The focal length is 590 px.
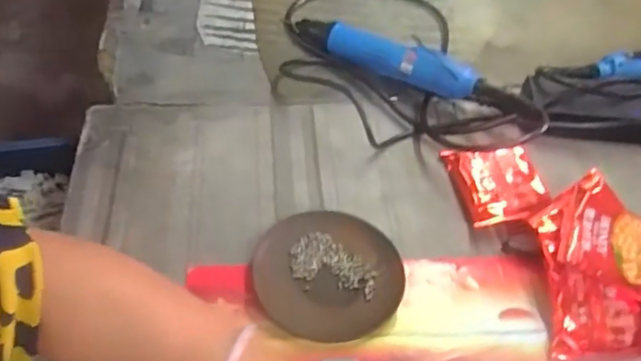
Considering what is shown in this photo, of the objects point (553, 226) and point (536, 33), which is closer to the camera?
point (553, 226)

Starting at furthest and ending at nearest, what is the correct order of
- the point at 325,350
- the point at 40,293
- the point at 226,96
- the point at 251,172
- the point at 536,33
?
the point at 536,33, the point at 226,96, the point at 251,172, the point at 325,350, the point at 40,293

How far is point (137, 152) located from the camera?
1.809 feet

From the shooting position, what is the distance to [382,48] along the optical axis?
0.618m

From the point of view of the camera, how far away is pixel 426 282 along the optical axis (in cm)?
48.2

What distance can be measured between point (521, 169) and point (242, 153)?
261mm

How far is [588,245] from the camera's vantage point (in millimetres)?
455

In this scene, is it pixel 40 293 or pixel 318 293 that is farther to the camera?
pixel 318 293

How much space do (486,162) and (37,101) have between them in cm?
140.9

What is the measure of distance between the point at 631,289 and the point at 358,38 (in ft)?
1.171

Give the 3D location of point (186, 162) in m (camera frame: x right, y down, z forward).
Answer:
(-0.125, -0.017, 0.551)

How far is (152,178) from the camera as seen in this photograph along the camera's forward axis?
1.756 feet

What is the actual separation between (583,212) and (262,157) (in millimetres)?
280

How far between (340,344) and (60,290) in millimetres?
200

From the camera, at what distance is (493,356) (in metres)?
0.444

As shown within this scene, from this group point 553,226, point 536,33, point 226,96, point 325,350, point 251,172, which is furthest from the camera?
point 536,33

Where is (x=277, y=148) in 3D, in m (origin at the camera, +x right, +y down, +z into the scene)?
(-0.041, -0.030, 0.564)

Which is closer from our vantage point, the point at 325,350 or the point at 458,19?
the point at 325,350

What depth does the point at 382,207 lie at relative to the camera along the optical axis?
532 mm

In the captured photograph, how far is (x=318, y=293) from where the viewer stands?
0.466 meters

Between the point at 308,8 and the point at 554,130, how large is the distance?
1.051 ft

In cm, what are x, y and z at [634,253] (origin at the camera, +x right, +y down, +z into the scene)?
(24.3, 5.7, 46.0)

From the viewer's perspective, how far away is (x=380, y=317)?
1.484 ft
